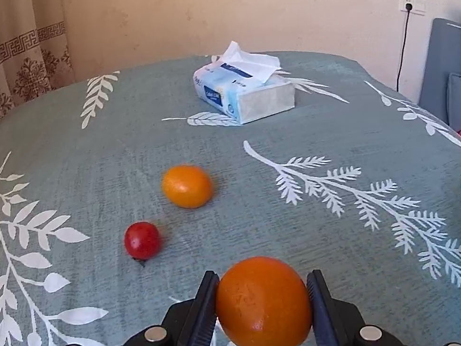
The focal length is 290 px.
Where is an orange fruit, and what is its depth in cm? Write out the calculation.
Pixel: (261, 296)
Edge pixels: (219, 321), (307, 292)
Apparent size = √((307 - 219)² + (321 - 292)²) = 93 px
Physical size ≈ 3.5 cm
Distance from the camera = focal length · physical size / apparent size = 290 · 3.5 / 93 = 10.9 cm
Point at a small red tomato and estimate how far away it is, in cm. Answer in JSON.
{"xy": [141, 236], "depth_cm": 19.9}
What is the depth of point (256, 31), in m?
1.019
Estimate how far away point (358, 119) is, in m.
0.377
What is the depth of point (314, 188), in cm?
27.2
